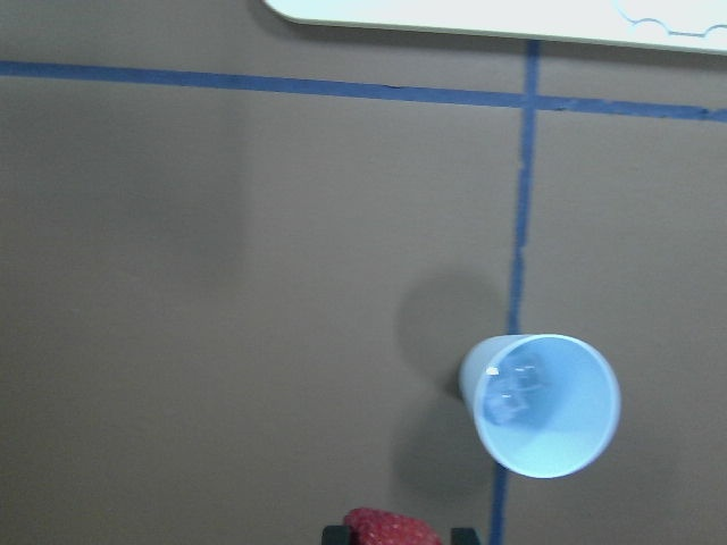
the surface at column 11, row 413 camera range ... 34.6 centimetres
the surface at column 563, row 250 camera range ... 36.7 centimetres
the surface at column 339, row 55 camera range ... 35.8 centimetres
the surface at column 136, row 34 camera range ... 35.1 centimetres
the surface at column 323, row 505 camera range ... 35.7 centimetres
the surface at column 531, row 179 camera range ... 36.6 centimetres
